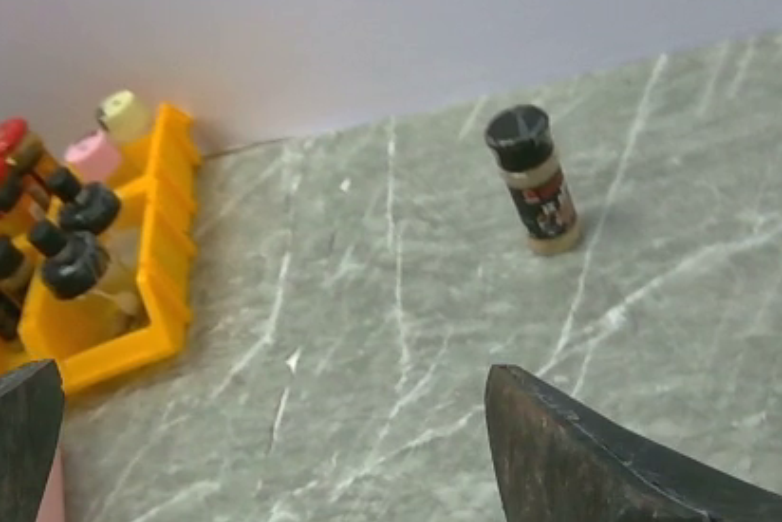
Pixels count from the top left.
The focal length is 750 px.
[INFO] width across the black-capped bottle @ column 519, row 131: 3 centimeters
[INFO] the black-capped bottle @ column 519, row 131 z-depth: 47 centimeters
